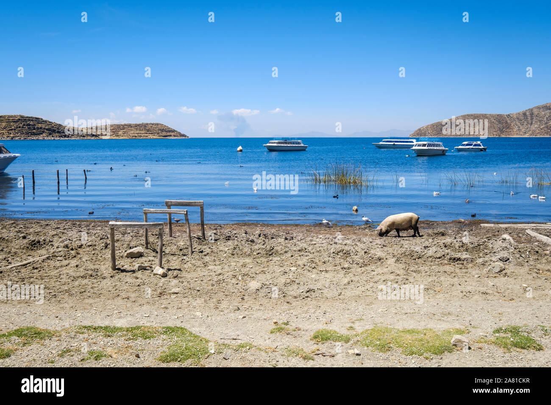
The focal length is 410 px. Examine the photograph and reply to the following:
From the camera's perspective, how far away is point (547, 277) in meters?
11.2

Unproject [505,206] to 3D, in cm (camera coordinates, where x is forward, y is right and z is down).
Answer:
(2670, 1498, 26)

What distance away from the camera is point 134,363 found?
6.51 metres

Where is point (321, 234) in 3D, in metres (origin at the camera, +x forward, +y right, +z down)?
(18.30, 2.03, 1.43)

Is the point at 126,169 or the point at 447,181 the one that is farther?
the point at 126,169

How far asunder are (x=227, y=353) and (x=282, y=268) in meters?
5.26

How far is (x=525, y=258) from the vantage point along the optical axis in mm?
12578

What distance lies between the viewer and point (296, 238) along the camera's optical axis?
53.3 ft

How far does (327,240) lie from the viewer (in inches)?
607

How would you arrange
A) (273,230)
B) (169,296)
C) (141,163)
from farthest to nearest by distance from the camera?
(141,163) → (273,230) → (169,296)

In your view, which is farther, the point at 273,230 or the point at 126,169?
the point at 126,169

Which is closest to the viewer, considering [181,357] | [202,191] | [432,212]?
[181,357]

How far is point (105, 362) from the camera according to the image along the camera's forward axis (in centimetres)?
654

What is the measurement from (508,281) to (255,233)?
9499 mm

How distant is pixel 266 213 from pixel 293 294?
1519 cm

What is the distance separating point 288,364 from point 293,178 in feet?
135

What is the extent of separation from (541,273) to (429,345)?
6590 mm

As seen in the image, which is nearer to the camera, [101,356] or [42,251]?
[101,356]

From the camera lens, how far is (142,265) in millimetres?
11930

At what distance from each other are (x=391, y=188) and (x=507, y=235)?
22881 mm

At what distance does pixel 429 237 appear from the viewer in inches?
665

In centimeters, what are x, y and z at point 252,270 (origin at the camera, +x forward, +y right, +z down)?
(1182, -67, 197)

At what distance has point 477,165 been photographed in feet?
226
